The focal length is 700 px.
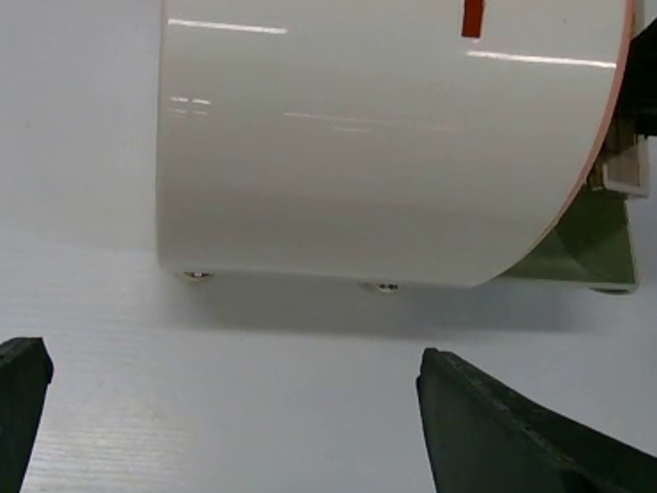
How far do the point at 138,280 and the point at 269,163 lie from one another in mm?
198

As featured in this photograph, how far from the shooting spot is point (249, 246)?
30.7 cm

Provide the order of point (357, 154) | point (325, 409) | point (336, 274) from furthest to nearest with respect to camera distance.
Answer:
1. point (325, 409)
2. point (336, 274)
3. point (357, 154)

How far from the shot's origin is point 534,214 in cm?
29.7

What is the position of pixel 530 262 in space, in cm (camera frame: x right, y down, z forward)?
(11.1, 0.9, 39.6)

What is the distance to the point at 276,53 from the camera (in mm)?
244

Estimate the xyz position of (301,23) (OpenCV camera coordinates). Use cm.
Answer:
(-1.0, -7.6, 24.3)

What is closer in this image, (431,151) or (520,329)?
(431,151)

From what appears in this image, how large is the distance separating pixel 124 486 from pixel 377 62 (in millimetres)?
277

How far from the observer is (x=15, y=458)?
124mm

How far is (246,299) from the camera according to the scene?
44.3 centimetres

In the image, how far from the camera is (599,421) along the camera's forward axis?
477mm

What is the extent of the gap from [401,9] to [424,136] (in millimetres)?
46

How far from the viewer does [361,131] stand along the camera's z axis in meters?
0.262

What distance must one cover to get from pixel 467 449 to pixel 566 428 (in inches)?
0.92

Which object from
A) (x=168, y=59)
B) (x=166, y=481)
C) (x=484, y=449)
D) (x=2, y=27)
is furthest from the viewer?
(x=2, y=27)

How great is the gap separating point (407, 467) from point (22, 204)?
0.294 metres

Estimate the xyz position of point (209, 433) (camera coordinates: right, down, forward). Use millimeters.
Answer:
(-72, 112, 407)

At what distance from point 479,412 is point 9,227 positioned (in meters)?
0.381

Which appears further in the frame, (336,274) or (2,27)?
(2,27)

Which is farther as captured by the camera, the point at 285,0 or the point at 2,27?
the point at 2,27

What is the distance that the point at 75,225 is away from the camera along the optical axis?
0.431m

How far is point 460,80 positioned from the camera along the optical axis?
25.8 cm
